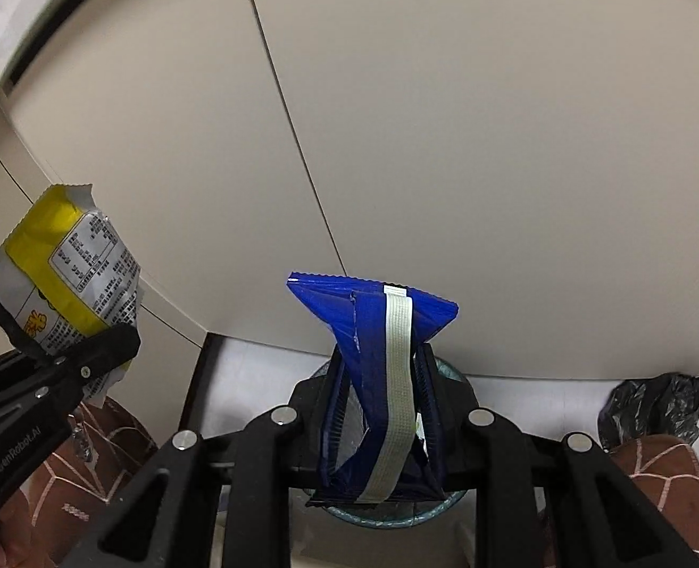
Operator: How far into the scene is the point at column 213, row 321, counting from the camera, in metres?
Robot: around 0.648 m
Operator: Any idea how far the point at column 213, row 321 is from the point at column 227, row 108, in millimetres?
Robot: around 540 mm
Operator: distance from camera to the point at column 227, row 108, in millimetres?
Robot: around 188 mm
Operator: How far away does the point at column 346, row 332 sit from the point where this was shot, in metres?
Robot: around 0.101 m
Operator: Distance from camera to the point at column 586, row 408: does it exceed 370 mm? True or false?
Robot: true
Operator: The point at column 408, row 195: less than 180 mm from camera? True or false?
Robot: false
